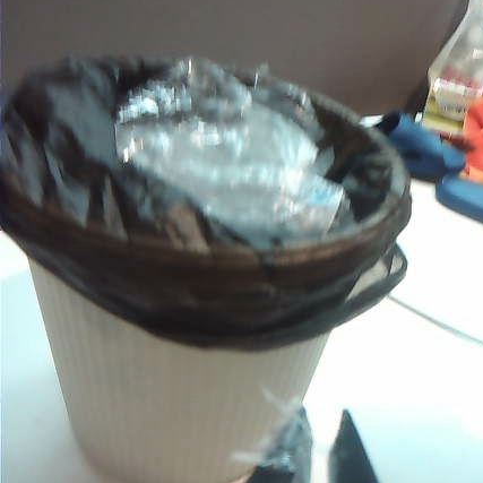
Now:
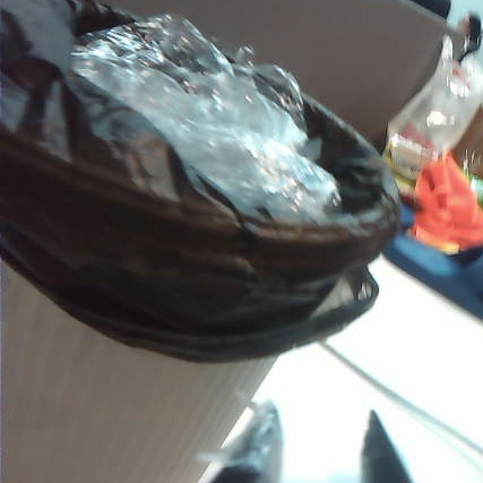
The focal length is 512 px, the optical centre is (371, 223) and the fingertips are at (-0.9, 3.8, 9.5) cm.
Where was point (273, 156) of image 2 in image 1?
[285, 185]
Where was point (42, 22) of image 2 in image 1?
[88, 121]
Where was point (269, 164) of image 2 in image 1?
[282, 193]
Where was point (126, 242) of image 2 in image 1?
[178, 287]
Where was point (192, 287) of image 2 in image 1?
[235, 307]
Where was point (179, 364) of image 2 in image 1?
[244, 355]
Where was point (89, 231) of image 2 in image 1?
[151, 284]
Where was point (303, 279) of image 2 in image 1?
[322, 285]
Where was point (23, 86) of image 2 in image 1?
[83, 182]
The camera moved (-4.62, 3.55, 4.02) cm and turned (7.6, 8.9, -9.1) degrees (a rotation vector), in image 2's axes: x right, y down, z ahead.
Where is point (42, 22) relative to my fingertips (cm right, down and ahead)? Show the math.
In image 1: (88, 121)
Lens distortion: small
Corrected for the turn = (88, 121) rotated by (-7.6, -8.9, 9.1) degrees = (-1, 130)
Parallax in y = 130 − 22 = 108 px
Pixels from centre = 130 − 223 = -93 px
Depth = (focal length × move down − pixels from centre × move ahead) ÷ parallax = (512 × 3.55 − (-93) × 4.02) ÷ 108 = (1817.6 − (-373.86)) ÷ 108 = 2191.46 ÷ 108 = 20.3 cm
Right of the camera = (x − centre x) × depth ÷ focal length = (42 − 371) × 20.3 ÷ 512 = -13.0 cm
Down from the camera = (y − centre y) × depth ÷ focal length = (22 − 223) × 20.3 ÷ 512 = -8.0 cm
From the fingertips = (right, down, depth) − fingertips = (-13.0, -8.0, 20.3) − (-0.9, 3.8, 9.5) = (-12.1, -11.8, 10.8) cm
Is that point where the fingertips would close? no
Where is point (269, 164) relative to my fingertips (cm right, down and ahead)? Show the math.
In image 1: (282, 193)
Lens distortion: small
Corrected for the turn = (282, 193) rotated by (-7.6, -8.9, 9.1) degrees = (198, 240)
Parallax in y = 240 − 164 = 76 px
Pixels from centre = 240 − 223 = 17 px
Depth = (focal length × move down − pixels from centre × move ahead) ÷ parallax = (512 × 3.55 − 17 × 4.02) ÷ 76 = (1817.6 − 68.34) ÷ 76 = 1749.26 ÷ 76 = 23.0 cm
Right of the camera = (x − centre x) × depth ÷ focal length = (269 − 371) × 23.0 ÷ 512 = -4.6 cm
Down from the camera = (y − centre y) × depth ÷ focal length = (164 − 223) × 23.0 ÷ 512 = -2.7 cm
From the fingertips = (right, down, depth) − fingertips = (-4.6, -2.7, 23.0) − (-0.9, 3.8, 9.5) = (-3.7, -6.5, 13.5) cm
Is that point where the fingertips would close? no
